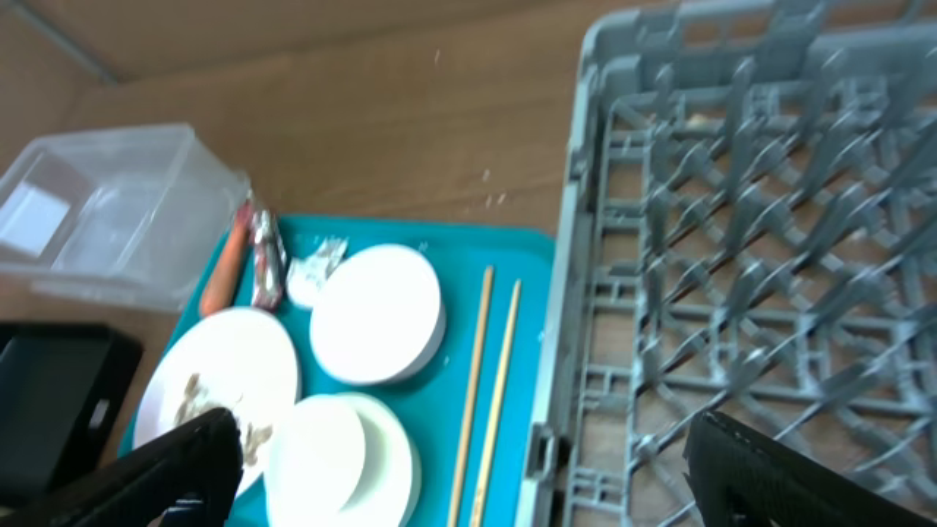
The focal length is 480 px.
What is the depth gap between the gripper fingertips and the teal tray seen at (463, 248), along the approach direction only, in inches? -> 13.6 inches
Does the chopstick seen at (489, 271) lie left or right of the jaws? -> right
Could you estimate how far the chopstick seen at (489, 271) is from the camera, in inches? -> 16.8 inches
